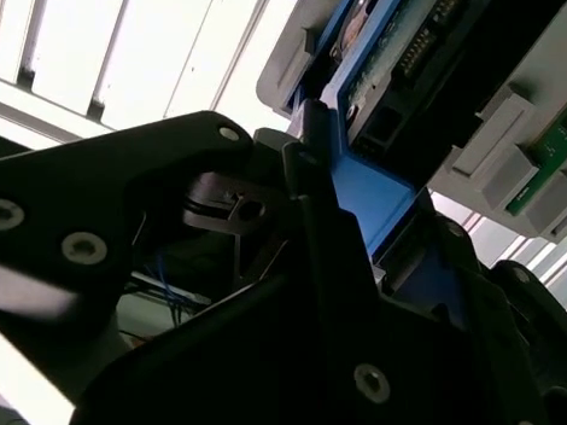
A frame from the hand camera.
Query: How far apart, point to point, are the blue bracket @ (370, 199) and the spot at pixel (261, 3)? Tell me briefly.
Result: 162 mm
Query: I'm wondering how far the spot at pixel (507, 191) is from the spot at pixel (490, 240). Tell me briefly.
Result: Around 63 mm, point to point.
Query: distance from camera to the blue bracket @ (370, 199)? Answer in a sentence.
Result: It's about 118 mm away.
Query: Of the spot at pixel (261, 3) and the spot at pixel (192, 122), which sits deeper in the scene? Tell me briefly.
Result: The spot at pixel (261, 3), by depth.
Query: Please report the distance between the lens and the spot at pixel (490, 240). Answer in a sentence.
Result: Its depth is about 315 mm.
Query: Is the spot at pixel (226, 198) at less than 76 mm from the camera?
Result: No
